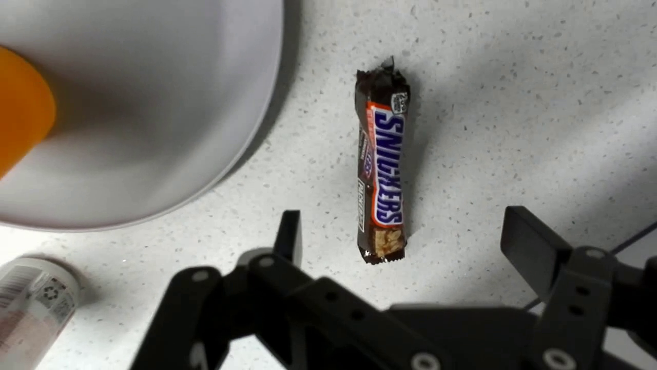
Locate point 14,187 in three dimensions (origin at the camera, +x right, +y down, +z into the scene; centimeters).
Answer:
(-19.3, 0.4, 22.7)

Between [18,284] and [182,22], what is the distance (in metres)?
0.193

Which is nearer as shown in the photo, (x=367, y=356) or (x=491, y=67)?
(x=367, y=356)

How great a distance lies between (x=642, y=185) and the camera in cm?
27.0

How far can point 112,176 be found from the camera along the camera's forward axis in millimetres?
231

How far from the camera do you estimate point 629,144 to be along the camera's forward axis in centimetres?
25.4

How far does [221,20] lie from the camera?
197 millimetres

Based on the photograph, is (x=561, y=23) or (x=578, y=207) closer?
(x=561, y=23)

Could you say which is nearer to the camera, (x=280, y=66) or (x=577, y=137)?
(x=280, y=66)

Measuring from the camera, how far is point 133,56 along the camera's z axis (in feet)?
0.664

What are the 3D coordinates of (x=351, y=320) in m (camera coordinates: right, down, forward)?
(0.004, 0.030, 0.082)

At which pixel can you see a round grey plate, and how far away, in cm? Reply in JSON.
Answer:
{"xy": [231, 154], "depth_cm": 22.1}

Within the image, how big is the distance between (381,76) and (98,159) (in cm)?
17.5

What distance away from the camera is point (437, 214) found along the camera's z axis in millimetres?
269

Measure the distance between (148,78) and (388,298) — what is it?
232 millimetres

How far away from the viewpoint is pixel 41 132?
0.203 metres

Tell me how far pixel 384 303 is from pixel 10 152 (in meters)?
0.259

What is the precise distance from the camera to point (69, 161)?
0.226 m
